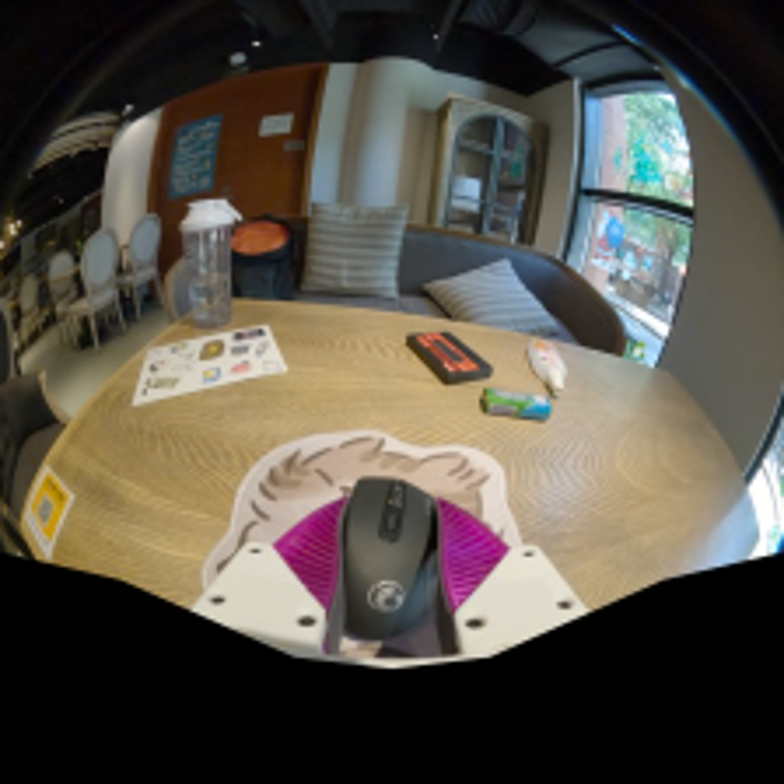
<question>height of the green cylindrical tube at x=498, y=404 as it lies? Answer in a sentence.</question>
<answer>I'd say 0.9 inches.</answer>
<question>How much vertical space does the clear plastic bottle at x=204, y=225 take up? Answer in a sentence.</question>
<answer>Its top is 8.3 inches up.</answer>
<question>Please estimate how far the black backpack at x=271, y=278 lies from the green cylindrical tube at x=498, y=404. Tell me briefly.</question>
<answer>roughly 42.2 inches</answer>
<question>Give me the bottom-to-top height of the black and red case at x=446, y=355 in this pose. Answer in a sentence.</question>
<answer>Its top is 0.6 inches up.</answer>
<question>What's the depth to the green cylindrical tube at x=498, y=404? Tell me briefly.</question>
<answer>Roughly 13.5 inches from the viewpoint.</answer>
